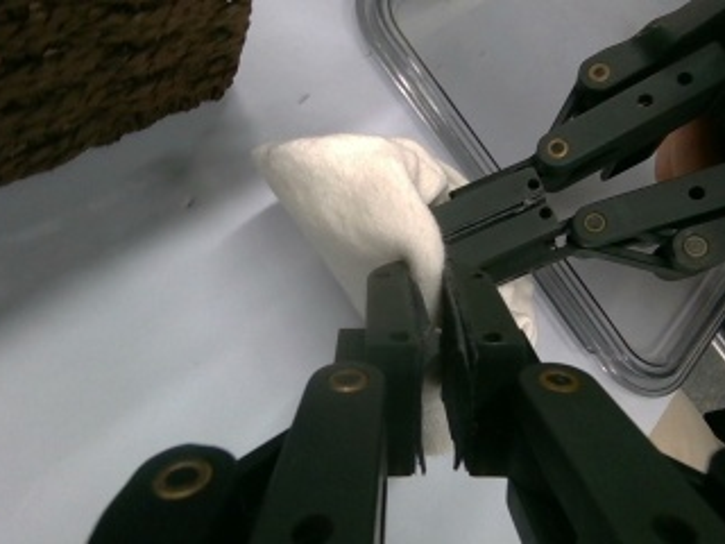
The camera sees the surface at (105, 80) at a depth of 11.5 cm.
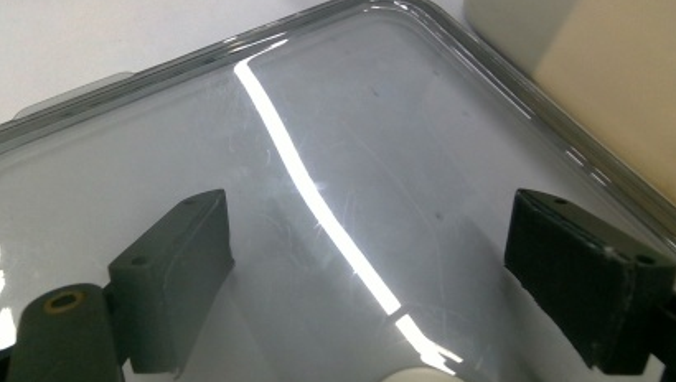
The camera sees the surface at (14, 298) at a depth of 9.8 cm.
